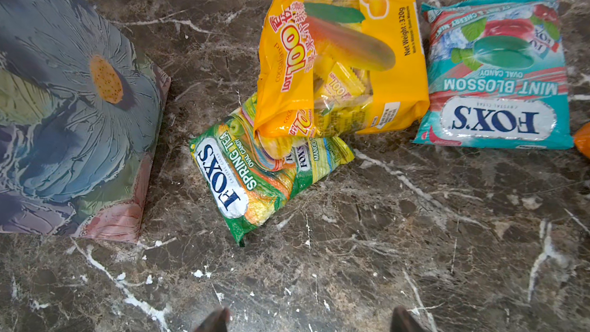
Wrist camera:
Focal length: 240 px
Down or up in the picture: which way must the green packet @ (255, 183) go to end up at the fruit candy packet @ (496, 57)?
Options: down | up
up
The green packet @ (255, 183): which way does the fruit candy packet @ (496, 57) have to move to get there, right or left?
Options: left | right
left
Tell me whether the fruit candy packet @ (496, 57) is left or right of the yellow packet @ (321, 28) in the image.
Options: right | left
right
